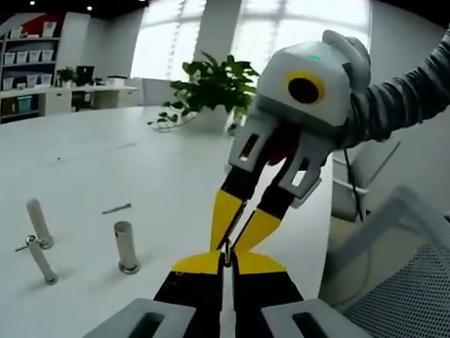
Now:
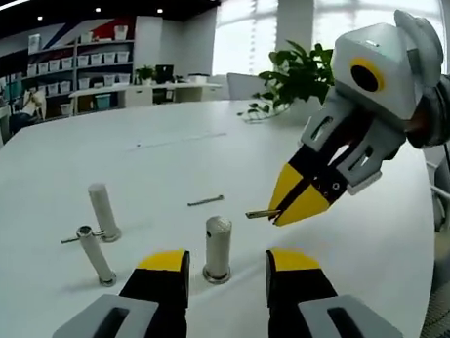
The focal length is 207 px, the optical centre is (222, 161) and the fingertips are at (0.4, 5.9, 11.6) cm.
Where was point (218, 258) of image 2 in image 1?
[128, 253]
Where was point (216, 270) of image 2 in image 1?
[128, 263]
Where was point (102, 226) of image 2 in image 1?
[39, 235]
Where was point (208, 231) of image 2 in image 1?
[116, 232]
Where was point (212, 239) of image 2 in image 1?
[120, 238]
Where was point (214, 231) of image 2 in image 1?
[119, 232]
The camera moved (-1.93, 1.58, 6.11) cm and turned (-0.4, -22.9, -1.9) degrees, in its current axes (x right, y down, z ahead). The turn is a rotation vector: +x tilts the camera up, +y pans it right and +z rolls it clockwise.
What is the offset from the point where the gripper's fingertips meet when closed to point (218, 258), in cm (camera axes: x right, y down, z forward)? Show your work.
Same point in image 1: (128, 253)
Lens distortion: too large to triangulate
Estimated depth ≈ 15.3 cm
Right of the camera ≈ -0.4 cm
Down from the camera ≈ 7.7 cm
From the fingertips = (right, down, depth) − fingertips = (-0.4, 7.7, 15.3) − (0.4, 5.9, 11.6) = (-0.8, 1.8, 3.7) cm
Between the fingers? no
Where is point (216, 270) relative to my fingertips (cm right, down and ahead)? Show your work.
Same point in image 1: (128, 263)
Lens distortion: too large to triangulate
Estimated depth ≈ 16.0 cm
Right of the camera ≈ -0.6 cm
Down from the camera ≈ 9.3 cm
From the fingertips = (right, down, depth) − fingertips = (-0.6, 9.3, 16.0) − (0.4, 5.9, 11.6) = (-1.0, 3.4, 4.4) cm
Between the fingers? no
